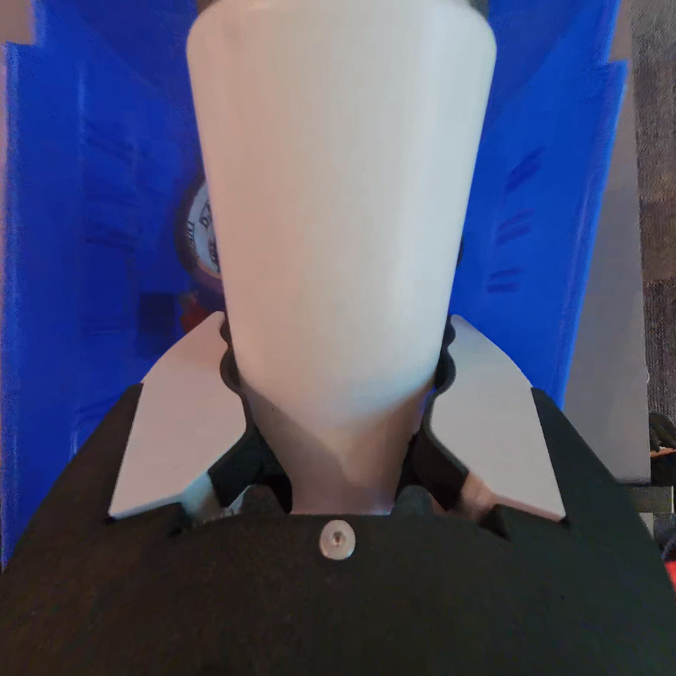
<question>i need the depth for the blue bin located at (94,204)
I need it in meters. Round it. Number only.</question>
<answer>0.14</answer>
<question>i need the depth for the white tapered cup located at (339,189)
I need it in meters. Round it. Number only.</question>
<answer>0.06</answer>
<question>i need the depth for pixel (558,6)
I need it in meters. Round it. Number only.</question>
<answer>0.10</answer>
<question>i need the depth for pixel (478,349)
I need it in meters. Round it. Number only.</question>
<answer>0.10</answer>
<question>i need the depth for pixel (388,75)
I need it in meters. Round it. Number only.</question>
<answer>0.05</answer>
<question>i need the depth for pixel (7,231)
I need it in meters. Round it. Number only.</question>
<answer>0.12</answer>
